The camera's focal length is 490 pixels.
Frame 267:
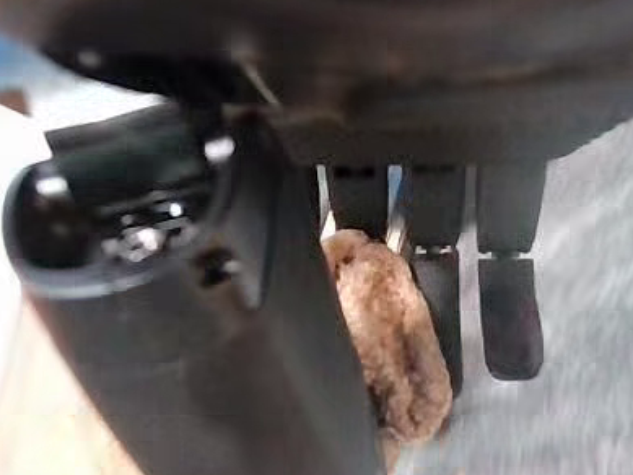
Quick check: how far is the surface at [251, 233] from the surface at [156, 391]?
26 mm
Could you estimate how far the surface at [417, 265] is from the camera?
132 mm
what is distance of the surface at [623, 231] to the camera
448 mm
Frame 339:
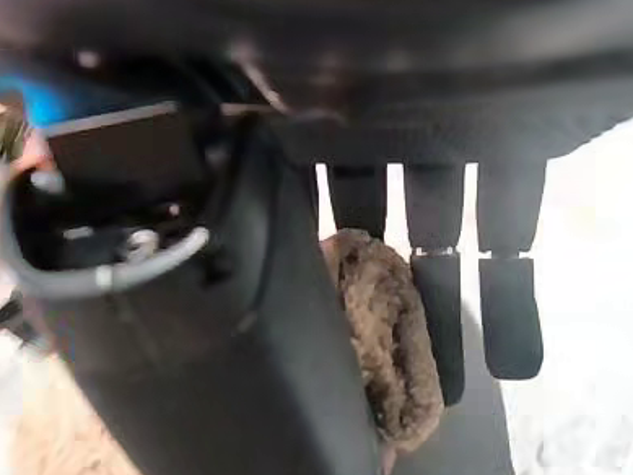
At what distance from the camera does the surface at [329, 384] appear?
74 mm
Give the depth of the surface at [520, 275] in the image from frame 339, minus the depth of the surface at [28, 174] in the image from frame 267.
50 mm
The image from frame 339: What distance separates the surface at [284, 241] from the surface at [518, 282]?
78 mm
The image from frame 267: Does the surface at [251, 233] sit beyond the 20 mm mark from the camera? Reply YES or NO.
YES
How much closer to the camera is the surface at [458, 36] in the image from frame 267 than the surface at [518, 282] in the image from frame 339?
66 mm
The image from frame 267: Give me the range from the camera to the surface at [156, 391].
67 mm
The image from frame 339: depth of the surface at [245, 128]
64 mm
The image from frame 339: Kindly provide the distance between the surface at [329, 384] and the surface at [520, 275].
68 mm
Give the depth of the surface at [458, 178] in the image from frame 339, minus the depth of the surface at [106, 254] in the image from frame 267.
49 mm
